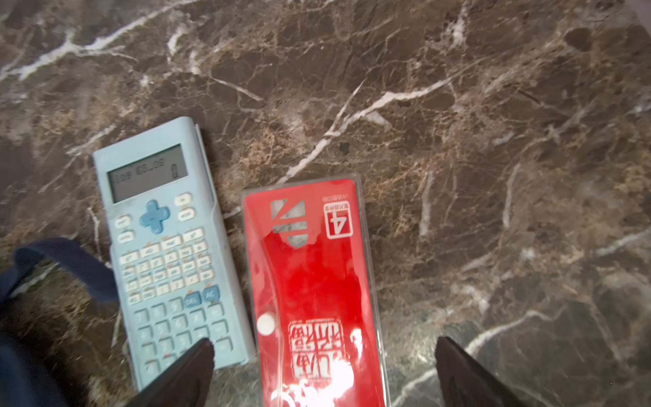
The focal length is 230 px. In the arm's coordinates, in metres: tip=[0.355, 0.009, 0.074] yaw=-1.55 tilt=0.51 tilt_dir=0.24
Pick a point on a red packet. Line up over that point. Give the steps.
Red packet: at (309, 292)
Going straight down, the gripper lands at: (331, 287)
Gap right in the image: about -0.015 m
Gap up in the image: about -0.004 m
Image right, in the arm's axes = (cos(yaw), sin(yaw)) = (cos(-1.55), sin(-1.55)) = (0.021, -1.000)
Image up, in the arm's axes = (-sin(yaw), cos(yaw)) = (1.000, 0.021)
Move = gap right * image right + gap up * image up = -0.015 * (0.021, -1.000) + (-0.004) * (1.000, 0.021) = (-0.004, 0.015) m
New position = tip + move = (0.355, 0.009) + (-0.004, 0.015) = (0.351, 0.024) m
Length of the move = sqrt((-0.004)^2 + 0.015^2) = 0.016 m
Lined up to begin with (within 0.02 m)? 0.016 < 0.02, so yes
